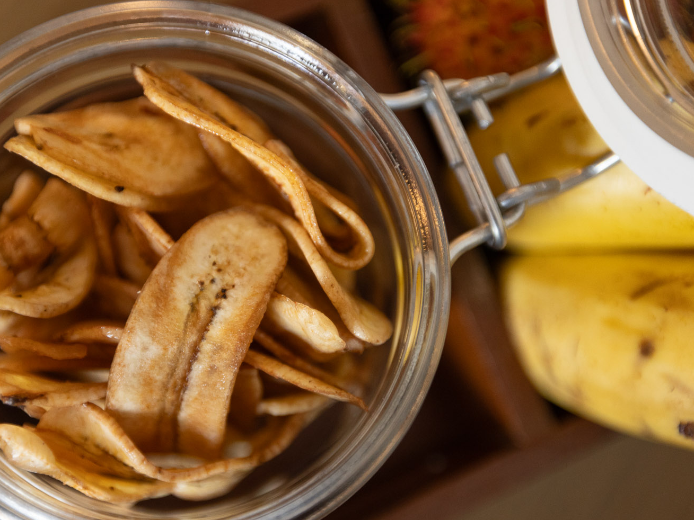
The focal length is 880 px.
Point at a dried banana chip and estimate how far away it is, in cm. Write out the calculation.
Position in the image: (166, 466)
Endpoints: (38, 427), (281, 451)
Span in the image = √((281 - 38)² + (451 - 427)²) = 244 px
Real span ≈ 4.3 cm
Distance from the camera = focal length × real span / span in the image = 880 × 4.3 / 244 = 15.5 cm
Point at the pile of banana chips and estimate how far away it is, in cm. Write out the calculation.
Position in the image: (164, 294)
Endpoints: (82, 492), (239, 105)
Span in the image = √((239 - 82)² + (492 - 105)²) = 418 px
Real span ≈ 7.5 cm
Distance from the camera = focal length × real span / span in the image = 880 × 7.5 / 418 = 15.8 cm
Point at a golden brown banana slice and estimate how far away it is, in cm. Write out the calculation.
Position in the image: (194, 332)
Endpoints: (144, 449), (246, 210)
Span in the image = √((246 - 144)² + (449 - 210)²) = 260 px
Real span ≈ 4.5 cm
Distance from the camera = focal length × real span / span in the image = 880 × 4.5 / 260 = 15.2 cm
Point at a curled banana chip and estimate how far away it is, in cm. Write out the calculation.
Position in the image: (249, 145)
Endpoints: (145, 65), (369, 260)
Span in the image = √((369 - 145)² + (260 - 65)²) = 297 px
Real span ≈ 5.1 cm
Distance from the camera = focal length × real span / span in the image = 880 × 5.1 / 297 = 15.1 cm
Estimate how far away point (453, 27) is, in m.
0.19
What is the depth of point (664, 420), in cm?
16.4
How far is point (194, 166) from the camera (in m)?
0.17
